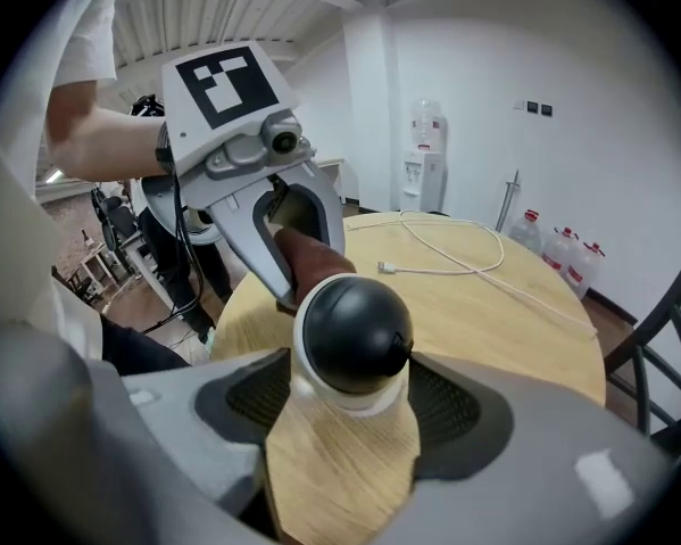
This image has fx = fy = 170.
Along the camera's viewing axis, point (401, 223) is 397 mm out.
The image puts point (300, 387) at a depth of 154 mm.
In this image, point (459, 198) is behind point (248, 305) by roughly 1088 mm.
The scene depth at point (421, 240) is 327 mm.
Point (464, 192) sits 1276 mm from the camera.
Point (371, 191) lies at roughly 1917 mm from the camera.
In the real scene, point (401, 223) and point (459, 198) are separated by 1467 mm, point to point.
